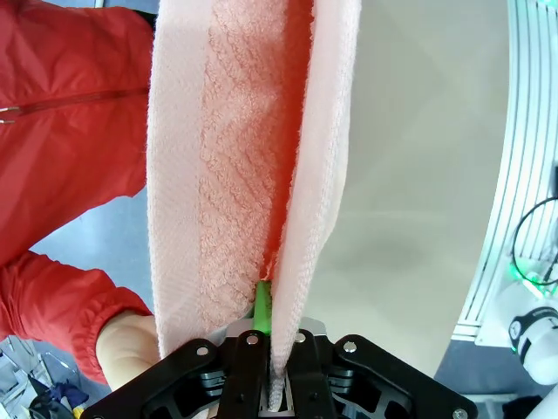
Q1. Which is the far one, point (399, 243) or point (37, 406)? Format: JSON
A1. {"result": "point (37, 406)"}

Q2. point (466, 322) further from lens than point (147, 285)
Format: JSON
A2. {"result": false}

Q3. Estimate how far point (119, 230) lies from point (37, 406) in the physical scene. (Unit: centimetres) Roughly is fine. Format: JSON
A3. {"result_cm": 193}

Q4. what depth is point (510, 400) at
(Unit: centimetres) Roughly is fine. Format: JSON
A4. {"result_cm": 147}

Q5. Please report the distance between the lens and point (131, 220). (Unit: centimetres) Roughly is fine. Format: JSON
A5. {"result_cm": 174}

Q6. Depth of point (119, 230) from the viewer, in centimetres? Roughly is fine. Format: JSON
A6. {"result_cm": 179}

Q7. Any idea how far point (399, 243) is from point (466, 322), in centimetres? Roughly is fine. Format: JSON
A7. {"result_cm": 36}

